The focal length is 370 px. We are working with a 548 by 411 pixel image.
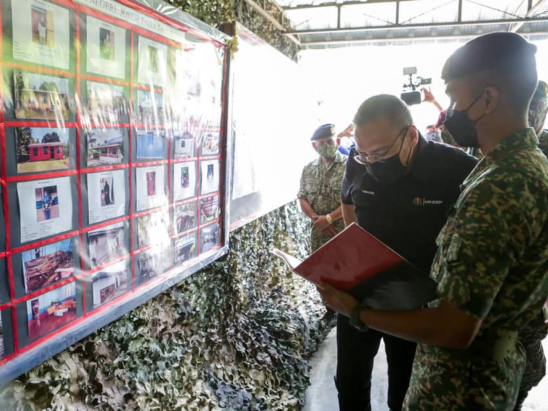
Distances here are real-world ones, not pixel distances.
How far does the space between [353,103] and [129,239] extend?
5738 millimetres

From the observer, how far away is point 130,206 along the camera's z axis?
1.55 m

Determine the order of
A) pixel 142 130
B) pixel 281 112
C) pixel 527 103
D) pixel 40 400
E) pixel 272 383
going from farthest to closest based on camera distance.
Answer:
pixel 281 112, pixel 272 383, pixel 142 130, pixel 40 400, pixel 527 103

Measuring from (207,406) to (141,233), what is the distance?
3.64ft

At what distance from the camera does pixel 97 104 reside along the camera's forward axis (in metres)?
1.35

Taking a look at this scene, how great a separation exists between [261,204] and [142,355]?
5.43 feet

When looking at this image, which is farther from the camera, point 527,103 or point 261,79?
point 261,79

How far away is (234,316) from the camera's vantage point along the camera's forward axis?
105 inches

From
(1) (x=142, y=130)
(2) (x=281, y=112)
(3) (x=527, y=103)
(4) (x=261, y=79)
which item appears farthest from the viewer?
(2) (x=281, y=112)

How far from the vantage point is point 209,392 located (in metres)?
2.16

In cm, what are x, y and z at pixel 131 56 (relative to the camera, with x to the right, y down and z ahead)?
(-56, -59, 148)

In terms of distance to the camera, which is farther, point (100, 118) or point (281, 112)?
point (281, 112)

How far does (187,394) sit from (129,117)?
4.85ft

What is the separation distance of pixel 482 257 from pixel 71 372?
4.74ft

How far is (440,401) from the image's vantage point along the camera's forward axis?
0.93m

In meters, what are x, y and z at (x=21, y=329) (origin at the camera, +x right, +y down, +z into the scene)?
(-0.76, 0.37, 1.15)

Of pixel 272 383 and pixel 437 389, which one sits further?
pixel 272 383

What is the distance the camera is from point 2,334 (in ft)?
3.59

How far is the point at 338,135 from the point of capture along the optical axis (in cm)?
428

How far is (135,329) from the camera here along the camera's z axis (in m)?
1.73

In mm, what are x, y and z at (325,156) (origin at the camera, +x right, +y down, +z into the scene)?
(467, -445, 3354)

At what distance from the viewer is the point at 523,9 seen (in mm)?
3867

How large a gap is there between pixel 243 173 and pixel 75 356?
1.68 m
